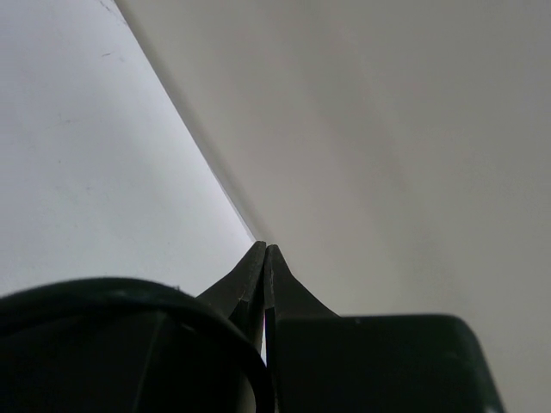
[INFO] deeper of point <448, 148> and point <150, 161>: Point <150, 161>
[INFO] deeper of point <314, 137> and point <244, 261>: Point <314, 137>
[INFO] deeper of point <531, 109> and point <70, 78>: Point <70, 78>
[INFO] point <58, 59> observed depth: 44.8 centimetres
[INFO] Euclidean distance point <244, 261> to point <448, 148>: 36.3 centimetres
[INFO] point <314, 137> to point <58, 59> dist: 36.0 centimetres
